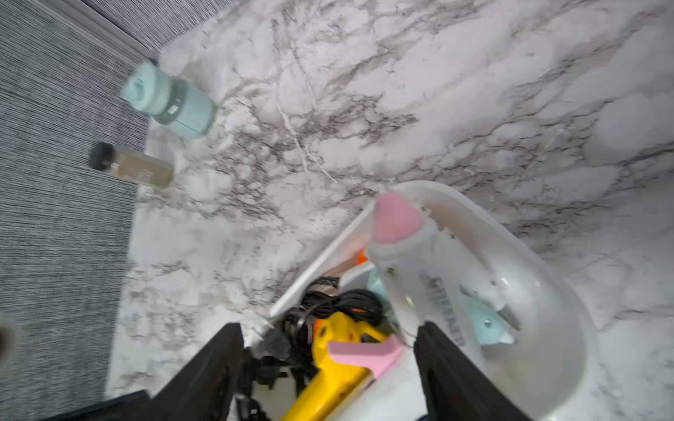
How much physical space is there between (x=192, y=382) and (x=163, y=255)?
0.438 meters

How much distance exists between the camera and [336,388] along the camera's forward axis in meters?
0.156

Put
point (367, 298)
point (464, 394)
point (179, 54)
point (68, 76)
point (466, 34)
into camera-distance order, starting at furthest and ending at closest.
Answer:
point (179, 54) → point (68, 76) → point (466, 34) → point (367, 298) → point (464, 394)

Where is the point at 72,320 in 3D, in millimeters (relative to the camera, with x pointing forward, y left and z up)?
(416, 480, -185)

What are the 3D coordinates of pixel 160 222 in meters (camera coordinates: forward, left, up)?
(0.433, 0.333, -0.020)

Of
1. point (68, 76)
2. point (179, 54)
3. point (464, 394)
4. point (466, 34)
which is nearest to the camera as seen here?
point (464, 394)

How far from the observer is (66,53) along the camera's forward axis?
420mm

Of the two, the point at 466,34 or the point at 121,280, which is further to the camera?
the point at 121,280

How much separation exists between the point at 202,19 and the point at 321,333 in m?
0.621

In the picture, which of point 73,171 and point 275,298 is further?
point 73,171

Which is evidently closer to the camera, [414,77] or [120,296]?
[414,77]

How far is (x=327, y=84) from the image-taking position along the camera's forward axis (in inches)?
12.98

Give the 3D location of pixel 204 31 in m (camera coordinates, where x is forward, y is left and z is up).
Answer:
(0.484, 0.282, 0.357)

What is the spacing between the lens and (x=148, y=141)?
500 millimetres

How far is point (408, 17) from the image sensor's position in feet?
0.975

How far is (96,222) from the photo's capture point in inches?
17.75

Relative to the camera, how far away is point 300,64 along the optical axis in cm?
35.7

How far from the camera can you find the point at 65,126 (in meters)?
0.417

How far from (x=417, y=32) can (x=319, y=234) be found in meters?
0.261

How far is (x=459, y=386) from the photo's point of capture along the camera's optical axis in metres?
0.068

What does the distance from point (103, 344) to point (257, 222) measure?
1.399ft

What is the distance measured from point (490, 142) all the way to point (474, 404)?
0.235 metres

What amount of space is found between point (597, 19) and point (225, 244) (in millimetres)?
479
